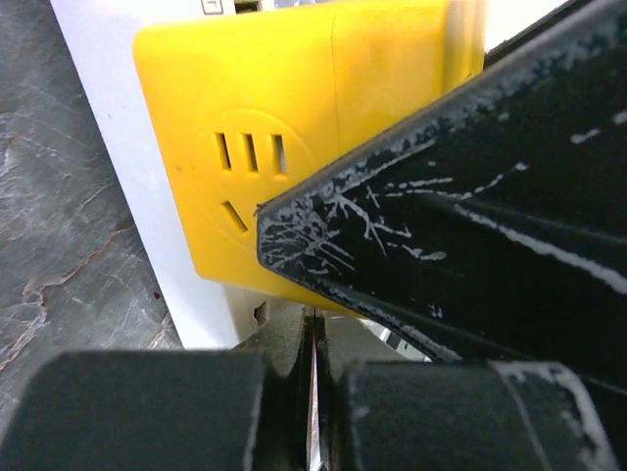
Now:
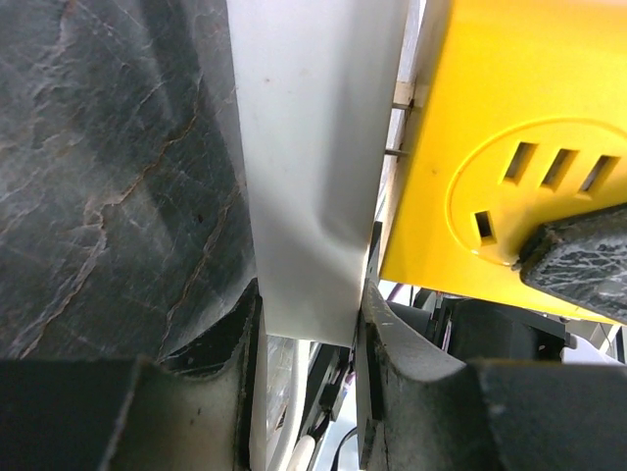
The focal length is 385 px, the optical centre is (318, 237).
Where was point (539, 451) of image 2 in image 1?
on the gripper
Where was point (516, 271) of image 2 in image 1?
moved
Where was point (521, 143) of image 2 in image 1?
moved
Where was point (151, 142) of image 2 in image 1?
[96, 233]
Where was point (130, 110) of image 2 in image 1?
[74, 209]
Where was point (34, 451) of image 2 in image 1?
on the gripper
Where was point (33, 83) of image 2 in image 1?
out of view
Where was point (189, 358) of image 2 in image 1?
on the gripper
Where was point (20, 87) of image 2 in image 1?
out of view
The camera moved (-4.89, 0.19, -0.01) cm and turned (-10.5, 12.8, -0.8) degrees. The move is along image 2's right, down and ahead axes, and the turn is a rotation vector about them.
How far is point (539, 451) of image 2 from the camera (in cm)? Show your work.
In image 1: it moves with the camera, so can't triangulate
Estimated depth: about 2.9 cm
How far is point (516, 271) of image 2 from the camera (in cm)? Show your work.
In image 1: it moved, so can't triangulate
Estimated depth: about 7.6 cm
